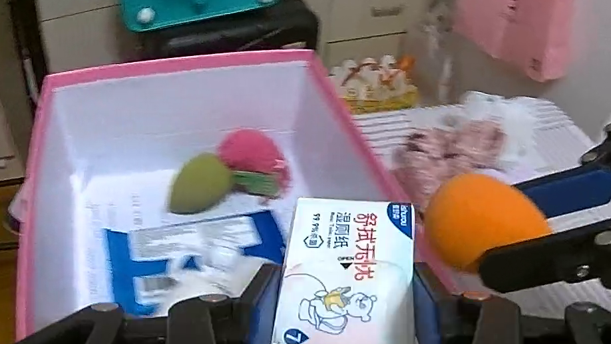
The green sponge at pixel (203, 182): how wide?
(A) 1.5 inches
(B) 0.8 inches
A
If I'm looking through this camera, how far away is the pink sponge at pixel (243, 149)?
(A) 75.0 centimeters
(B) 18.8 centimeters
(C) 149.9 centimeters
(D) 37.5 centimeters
D
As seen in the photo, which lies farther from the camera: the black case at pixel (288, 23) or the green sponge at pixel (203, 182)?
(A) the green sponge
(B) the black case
B
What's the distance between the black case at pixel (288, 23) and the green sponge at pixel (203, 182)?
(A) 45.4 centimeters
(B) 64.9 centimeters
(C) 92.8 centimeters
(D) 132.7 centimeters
B
